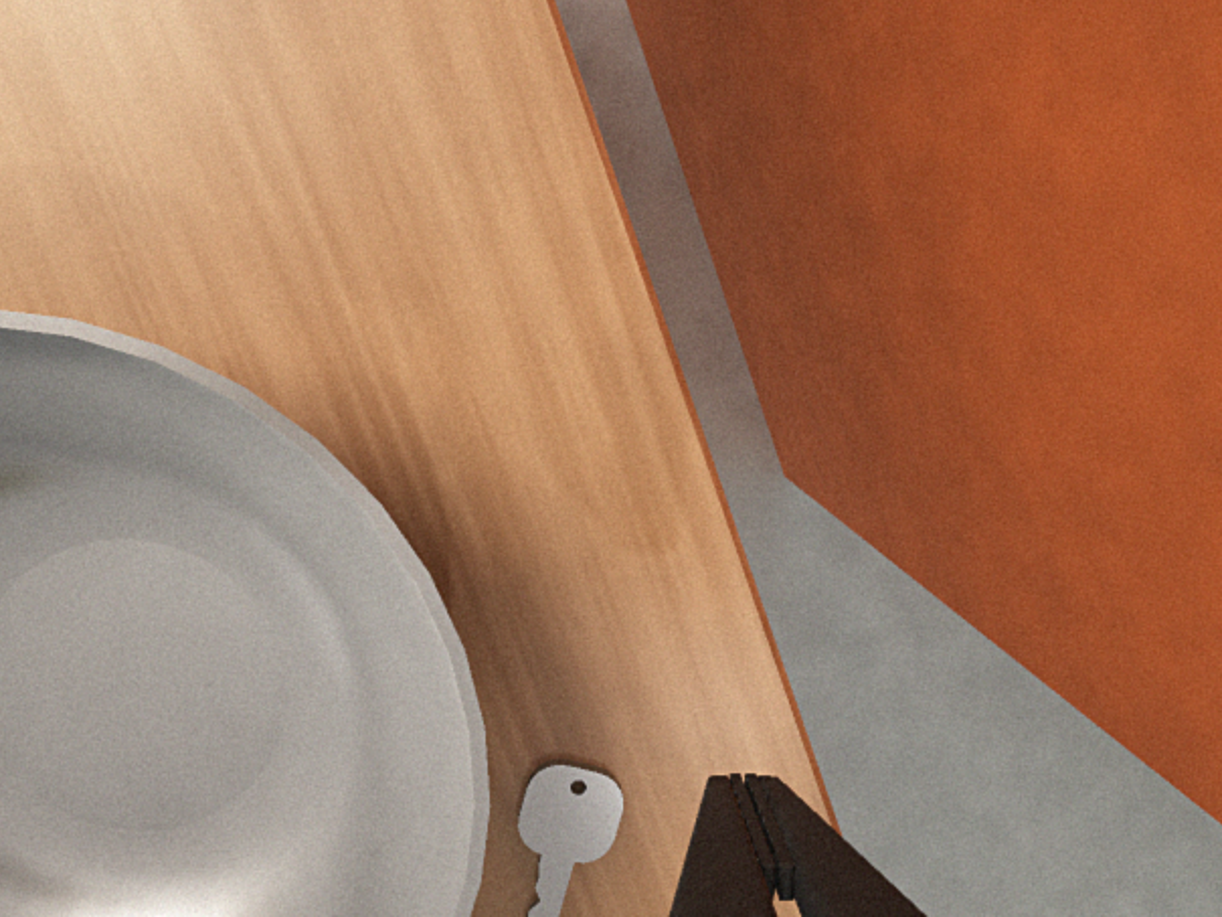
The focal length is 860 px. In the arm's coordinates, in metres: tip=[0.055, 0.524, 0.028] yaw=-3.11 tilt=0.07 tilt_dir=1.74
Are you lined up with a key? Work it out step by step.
Key: at (567, 824)
Spot straight below the gripper: (699, 663)
Offset right in the image: about -0.032 m
Offset up in the image: about -0.041 m
Image right, in the arm's axes = (cos(yaw), sin(yaw)) = (cos(-3.11), sin(-3.11)) = (-1.000, -0.032)
Image up, in the arm's axes = (-sin(yaw), cos(yaw)) = (0.032, -1.000)
Move = offset right * image right + offset up * image up = -0.032 * (-1.000, -0.032) + (-0.041) * (0.032, -1.000) = (0.031, 0.042) m
Goal = tip + move = (0.055, 0.524) + (0.031, 0.042) = (0.086, 0.566) m
Distance to move = sqrt(0.031^2 + 0.042^2) = 0.052 m
Lined up (within 0.02 m)? 0.052 >= 0.02, so no
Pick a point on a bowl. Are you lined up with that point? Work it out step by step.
Bowl: at (191, 652)
Spot straight below the gripper: (699, 663)
Offset right in the image: about -0.123 m
Offset up in the image: about 0.004 m
Image right, in the arm's axes = (cos(yaw), sin(yaw)) = (cos(-3.11), sin(-3.11)) = (-1.000, -0.032)
Image up, in the arm's axes = (-sin(yaw), cos(yaw)) = (0.032, -1.000)
Move = offset right * image right + offset up * image up = -0.123 * (-1.000, -0.032) + 0.004 * (0.032, -1.000) = (0.123, 0.000) m
Goal = tip + move = (0.055, 0.524) + (0.123, 0.000) = (0.178, 0.524) m
Distance to move = sqrt(0.123^2 + 0.000^2) = 0.123 m
Lined up (within 0.02 m)? 0.123 >= 0.02, so no
